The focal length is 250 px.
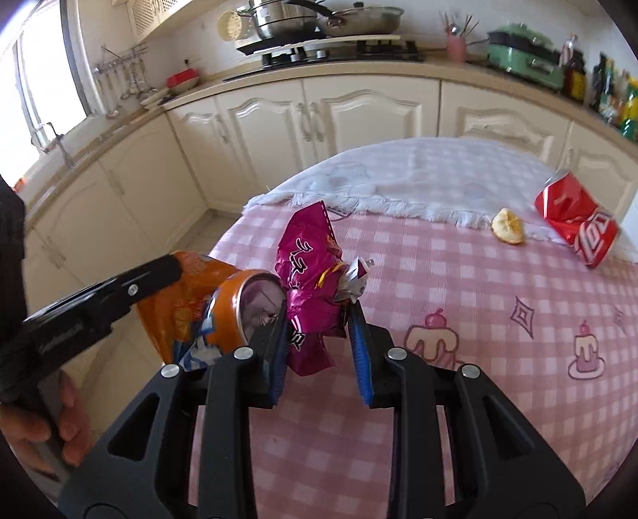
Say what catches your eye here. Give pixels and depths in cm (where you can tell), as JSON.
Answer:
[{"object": "crumpled magenta snack wrapper", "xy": [307, 260], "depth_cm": 11.4}, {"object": "pink checked table", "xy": [479, 319], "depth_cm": 13.5}, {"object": "orange can", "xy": [223, 304]}, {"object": "dented red can", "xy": [574, 224]}, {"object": "white fringed towel", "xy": [419, 180], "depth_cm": 24.2}]

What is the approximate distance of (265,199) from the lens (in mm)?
255

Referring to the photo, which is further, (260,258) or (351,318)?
(260,258)

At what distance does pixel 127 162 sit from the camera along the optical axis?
82.6cm

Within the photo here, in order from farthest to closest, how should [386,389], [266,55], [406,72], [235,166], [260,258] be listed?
1. [235,166]
2. [266,55]
3. [406,72]
4. [260,258]
5. [386,389]

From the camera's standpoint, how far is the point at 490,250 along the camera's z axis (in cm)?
17.1

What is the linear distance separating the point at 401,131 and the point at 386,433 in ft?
2.345

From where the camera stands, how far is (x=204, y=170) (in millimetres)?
1157

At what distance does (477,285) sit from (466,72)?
1.909ft

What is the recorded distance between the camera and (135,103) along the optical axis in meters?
1.102

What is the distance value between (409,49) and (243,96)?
63.4 centimetres

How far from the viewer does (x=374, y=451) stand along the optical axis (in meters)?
0.094

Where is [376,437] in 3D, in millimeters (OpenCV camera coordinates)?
(30, 103, 100)

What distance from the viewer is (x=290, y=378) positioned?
0.131 m

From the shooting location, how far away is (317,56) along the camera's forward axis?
63.6cm

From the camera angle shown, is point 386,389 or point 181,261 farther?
point 181,261

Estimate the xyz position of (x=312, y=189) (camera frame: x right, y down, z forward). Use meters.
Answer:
(-0.010, -0.060, 0.255)

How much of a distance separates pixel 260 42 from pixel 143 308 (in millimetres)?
1035
